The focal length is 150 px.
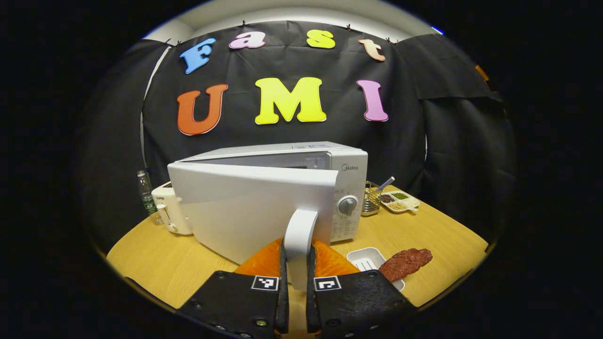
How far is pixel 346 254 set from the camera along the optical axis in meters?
0.263

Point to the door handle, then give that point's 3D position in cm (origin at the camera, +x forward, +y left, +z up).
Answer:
(299,240), at (11.6, 0.0, -6.6)

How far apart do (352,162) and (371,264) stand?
0.748 feet

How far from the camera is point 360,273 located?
70 millimetres

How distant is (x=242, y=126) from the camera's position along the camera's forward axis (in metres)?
0.628

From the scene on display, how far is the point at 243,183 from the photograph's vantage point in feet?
0.494

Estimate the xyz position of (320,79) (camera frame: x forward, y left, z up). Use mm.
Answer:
(646, -109, 548)

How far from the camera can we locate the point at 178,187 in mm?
216

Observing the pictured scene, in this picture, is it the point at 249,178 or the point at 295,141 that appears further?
the point at 295,141

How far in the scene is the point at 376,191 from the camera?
0.395 m

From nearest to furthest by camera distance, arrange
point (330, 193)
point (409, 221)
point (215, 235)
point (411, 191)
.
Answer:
1. point (330, 193)
2. point (215, 235)
3. point (409, 221)
4. point (411, 191)

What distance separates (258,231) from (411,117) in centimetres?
102.9

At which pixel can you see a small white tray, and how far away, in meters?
(365, 258), 0.232 meters

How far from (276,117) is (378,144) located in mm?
558

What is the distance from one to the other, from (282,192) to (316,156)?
0.145 m

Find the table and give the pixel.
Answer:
[155,263]

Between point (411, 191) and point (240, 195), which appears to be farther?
point (411, 191)

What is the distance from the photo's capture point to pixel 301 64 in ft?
1.996

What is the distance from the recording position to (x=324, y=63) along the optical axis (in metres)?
0.622

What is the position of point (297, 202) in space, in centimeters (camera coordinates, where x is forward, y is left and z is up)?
(13.7, 0.2, -3.3)
